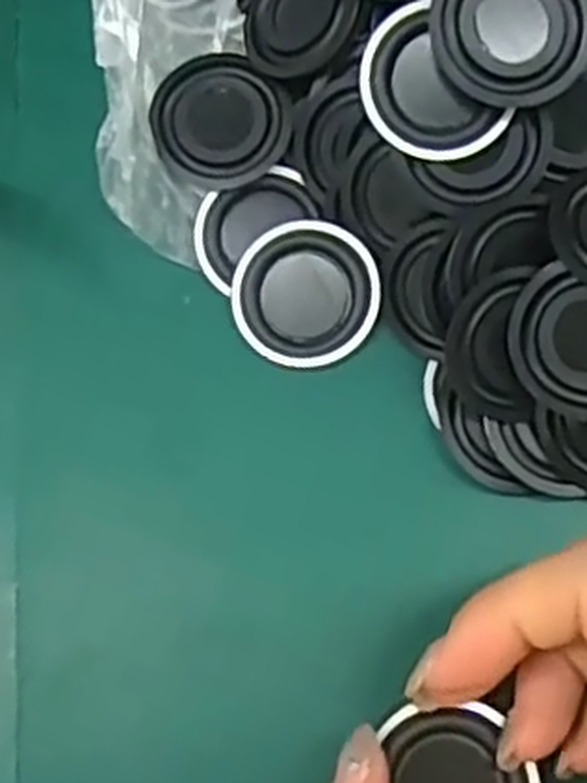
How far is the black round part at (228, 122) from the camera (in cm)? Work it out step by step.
Edge pixels: (149, 122), (292, 122)
Real size ≈ 3.9 cm
Size in pixels = 292 − 149 = 143 px
Focal length ≈ 1070 px
Depth = focal length × real size / size in pixels = 1070 × 3.9 / 143 = 29.2 cm
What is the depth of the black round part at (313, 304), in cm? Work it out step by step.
Edge pixels: (227, 297), (382, 296)
Real size ≈ 4.1 cm
Size in pixels = √((382 − 227)² + (297 − 296)²) = 155 px
Depth = focal length × real size / size in pixels = 1070 × 4.1 / 155 = 28.3 cm
